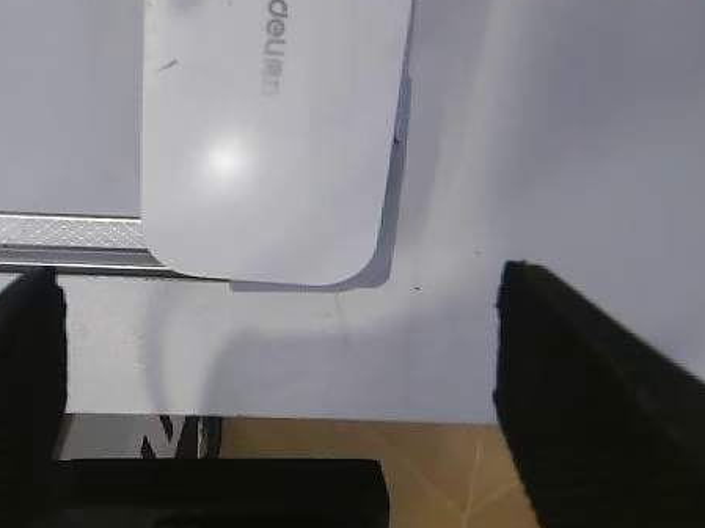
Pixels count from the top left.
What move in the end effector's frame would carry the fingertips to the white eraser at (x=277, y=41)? 1 mm to the right / 22 mm up / 76 mm forward.
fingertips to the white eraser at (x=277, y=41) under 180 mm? Yes.
